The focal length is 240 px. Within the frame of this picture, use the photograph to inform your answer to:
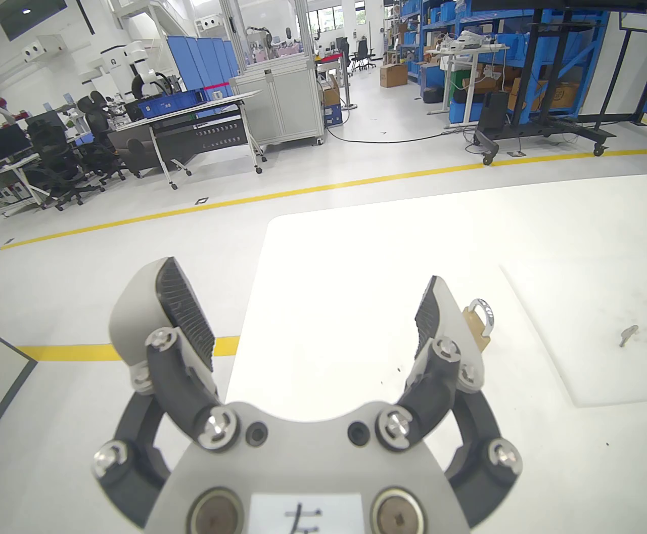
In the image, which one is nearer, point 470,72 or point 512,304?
point 512,304

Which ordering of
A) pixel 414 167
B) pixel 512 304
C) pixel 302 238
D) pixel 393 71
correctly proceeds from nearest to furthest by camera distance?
pixel 512 304, pixel 302 238, pixel 414 167, pixel 393 71

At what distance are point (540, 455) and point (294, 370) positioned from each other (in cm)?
25.3

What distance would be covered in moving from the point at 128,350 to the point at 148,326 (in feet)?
0.035

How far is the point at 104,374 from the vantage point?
1.123m

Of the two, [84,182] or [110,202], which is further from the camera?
[84,182]

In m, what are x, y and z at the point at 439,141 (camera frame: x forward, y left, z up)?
(2.384, -1.260, 1.268)

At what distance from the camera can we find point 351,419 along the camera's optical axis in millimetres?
61

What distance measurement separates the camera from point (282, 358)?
0.307 meters

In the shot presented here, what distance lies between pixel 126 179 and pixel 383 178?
346.8cm

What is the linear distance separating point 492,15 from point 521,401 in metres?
3.594

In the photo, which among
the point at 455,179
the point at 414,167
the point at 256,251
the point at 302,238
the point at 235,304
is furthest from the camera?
the point at 414,167

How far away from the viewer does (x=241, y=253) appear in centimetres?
163.6

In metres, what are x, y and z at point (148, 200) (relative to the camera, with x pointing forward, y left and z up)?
(2.574, 1.817, 0.731)

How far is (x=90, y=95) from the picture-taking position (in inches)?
106.00

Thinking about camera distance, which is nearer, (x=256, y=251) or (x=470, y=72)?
(x=256, y=251)

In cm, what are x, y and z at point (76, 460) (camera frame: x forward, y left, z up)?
(86.3, 96.2, -77.9)

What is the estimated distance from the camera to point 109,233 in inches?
86.84

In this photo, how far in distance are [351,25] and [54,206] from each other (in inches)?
264.92

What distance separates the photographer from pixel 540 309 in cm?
28.8

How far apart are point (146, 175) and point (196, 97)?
1.554 m

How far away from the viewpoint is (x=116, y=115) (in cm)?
283.3

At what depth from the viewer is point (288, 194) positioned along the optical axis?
6.919 feet
